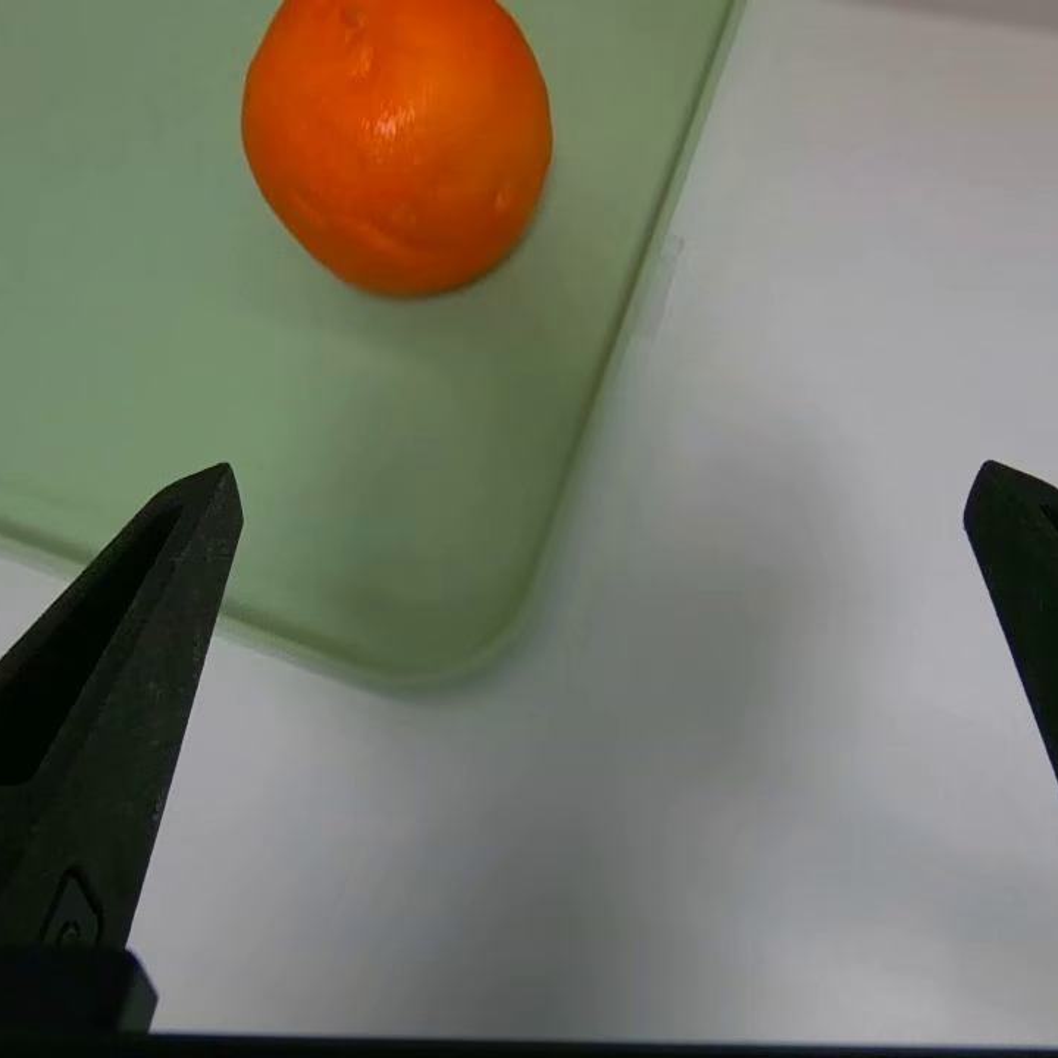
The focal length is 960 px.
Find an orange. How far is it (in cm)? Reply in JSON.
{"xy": [397, 140], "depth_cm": 20.1}
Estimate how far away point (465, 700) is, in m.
0.239
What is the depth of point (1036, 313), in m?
0.240
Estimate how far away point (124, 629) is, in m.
0.089
